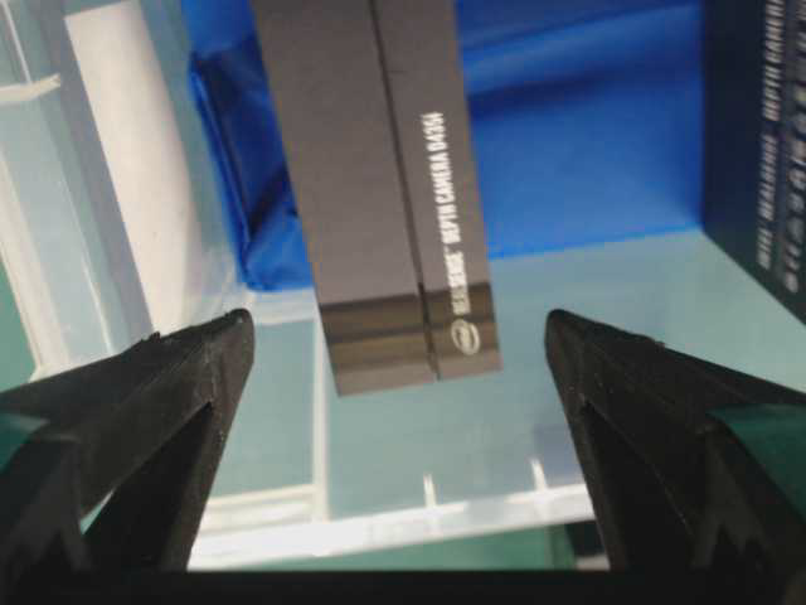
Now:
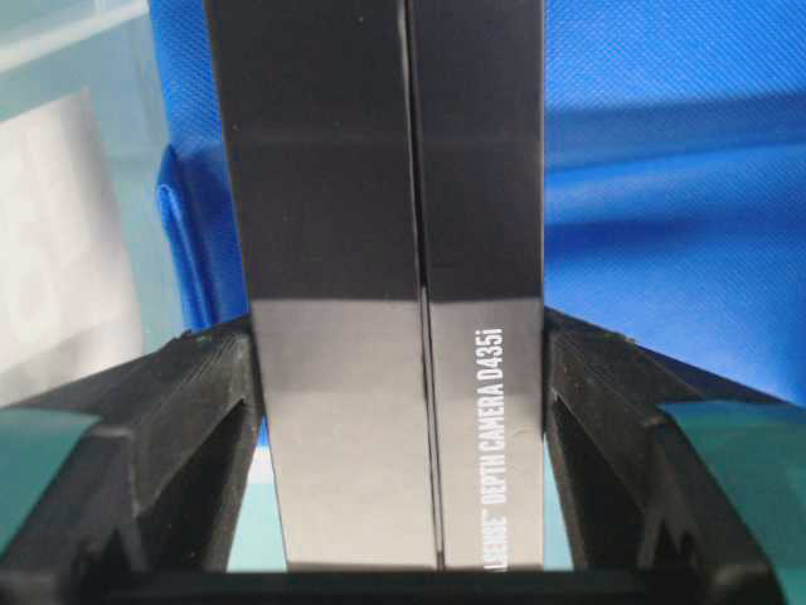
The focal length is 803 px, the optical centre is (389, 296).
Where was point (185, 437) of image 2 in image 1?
on the gripper
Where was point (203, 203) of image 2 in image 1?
[221, 95]
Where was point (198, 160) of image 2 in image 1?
[214, 62]
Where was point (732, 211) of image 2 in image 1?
[620, 66]
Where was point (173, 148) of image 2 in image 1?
[195, 54]
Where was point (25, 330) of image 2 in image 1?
[117, 135]
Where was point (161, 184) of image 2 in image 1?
[190, 75]
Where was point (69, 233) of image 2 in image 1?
[135, 87]
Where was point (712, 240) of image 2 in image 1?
[608, 90]
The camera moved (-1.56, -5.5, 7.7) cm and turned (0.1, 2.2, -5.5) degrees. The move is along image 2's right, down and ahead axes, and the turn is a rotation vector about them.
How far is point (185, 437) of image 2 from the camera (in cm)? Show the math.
Match in image 1: it moves with the camera, so can't triangulate
Depth by eye ~ 12.0 cm
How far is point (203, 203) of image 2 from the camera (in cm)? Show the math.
Match in image 1: (221, 95)
Lens distortion: small
With the camera's turn undone = (221, 95) rotated by (-0.1, -2.2, 5.5) degrees = (209, 78)
Disparity in y = 78 - 203 = -125 px
Pixels from centre = 78 - 296 = -218 px
Depth = (focal length * move down - pixels from centre * move ahead) / disparity = (803 * (-5.5) - (-218) * 7.7) / (-125) = (-4416.5 - (-1678.6)) / (-125) = -2737.9 / (-125) = 21.9 cm
